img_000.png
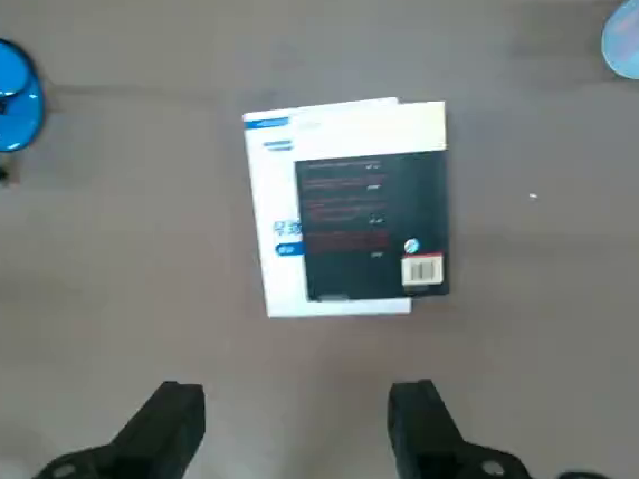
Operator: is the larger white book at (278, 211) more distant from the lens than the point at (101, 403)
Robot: no
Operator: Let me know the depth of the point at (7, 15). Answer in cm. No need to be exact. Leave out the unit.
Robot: 56
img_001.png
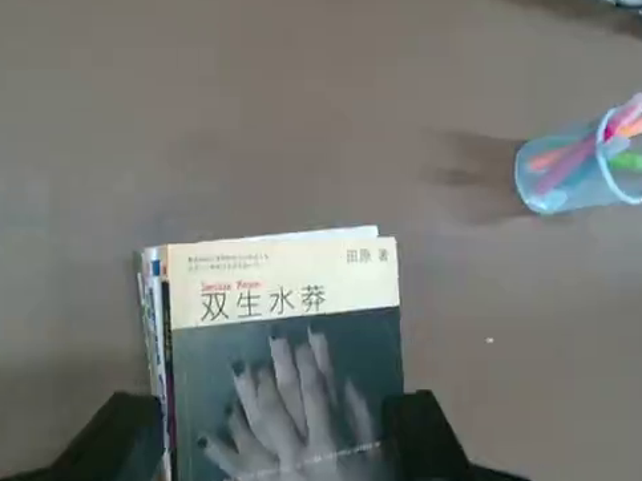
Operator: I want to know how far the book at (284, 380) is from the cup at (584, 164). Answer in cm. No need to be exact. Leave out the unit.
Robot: 34
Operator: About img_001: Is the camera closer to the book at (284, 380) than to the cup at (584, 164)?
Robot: yes
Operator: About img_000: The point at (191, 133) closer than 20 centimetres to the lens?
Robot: no
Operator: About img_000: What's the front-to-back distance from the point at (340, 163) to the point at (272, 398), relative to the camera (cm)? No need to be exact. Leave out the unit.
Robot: 12
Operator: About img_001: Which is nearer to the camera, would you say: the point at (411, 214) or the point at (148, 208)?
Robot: point at (148, 208)
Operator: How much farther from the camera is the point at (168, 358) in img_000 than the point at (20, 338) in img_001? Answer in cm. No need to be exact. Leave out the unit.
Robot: 30
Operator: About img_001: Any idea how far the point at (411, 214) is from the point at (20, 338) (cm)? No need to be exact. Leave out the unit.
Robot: 32
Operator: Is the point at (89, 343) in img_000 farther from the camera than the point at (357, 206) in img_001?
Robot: yes
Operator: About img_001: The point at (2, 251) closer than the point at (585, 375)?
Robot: yes
